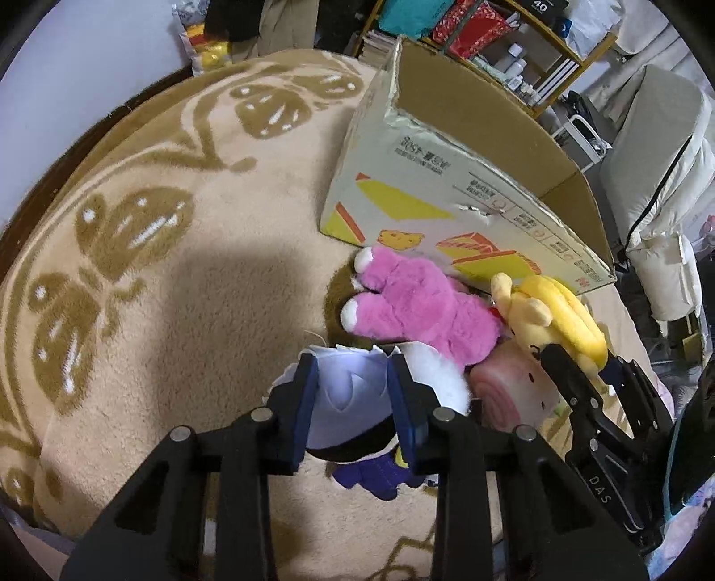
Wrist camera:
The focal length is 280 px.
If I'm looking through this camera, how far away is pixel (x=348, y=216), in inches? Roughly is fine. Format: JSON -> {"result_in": 7}
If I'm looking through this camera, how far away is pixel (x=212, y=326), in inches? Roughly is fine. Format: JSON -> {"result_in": 6}
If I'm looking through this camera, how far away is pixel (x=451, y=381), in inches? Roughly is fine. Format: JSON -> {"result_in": 5}
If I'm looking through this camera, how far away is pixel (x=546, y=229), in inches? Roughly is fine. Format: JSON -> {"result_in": 5}
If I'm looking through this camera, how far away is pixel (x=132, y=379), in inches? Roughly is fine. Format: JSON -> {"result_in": 5}
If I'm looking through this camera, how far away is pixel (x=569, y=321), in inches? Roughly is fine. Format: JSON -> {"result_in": 5}
